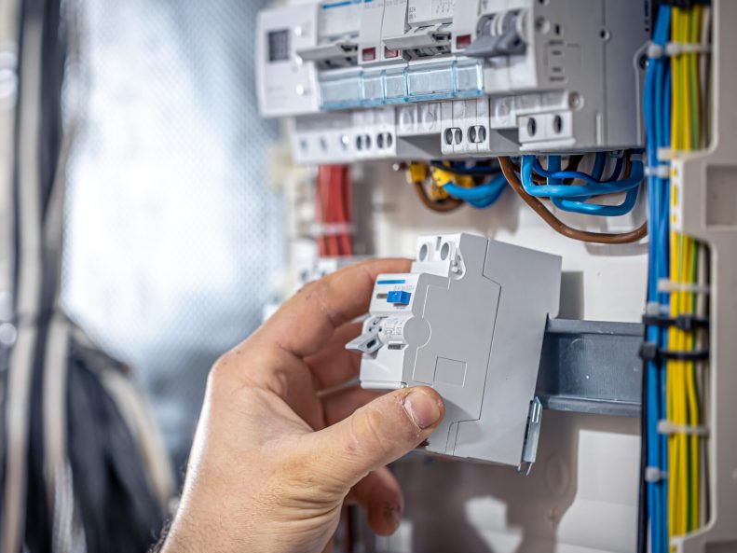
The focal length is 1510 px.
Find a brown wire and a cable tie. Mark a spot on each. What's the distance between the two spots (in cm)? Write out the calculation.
Brown wire: pixel (557, 222), depth ≈ 59.6 cm
Cable tie: pixel (671, 354), depth ≈ 51.8 cm
Offset across the image ≈ 5.4 cm
Depth offset = 59.6 - 51.8 = 7.8 cm
Total distance = √(offset across the image² + depth offset²) = √(5.4² + 7.8²) = 9.5 cm
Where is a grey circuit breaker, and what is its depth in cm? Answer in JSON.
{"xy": [466, 340], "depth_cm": 56.1}
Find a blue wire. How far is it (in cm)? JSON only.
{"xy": [582, 191], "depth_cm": 56.6}
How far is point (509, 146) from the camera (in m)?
0.57
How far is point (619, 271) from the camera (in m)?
0.60
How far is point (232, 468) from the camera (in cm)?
58.1
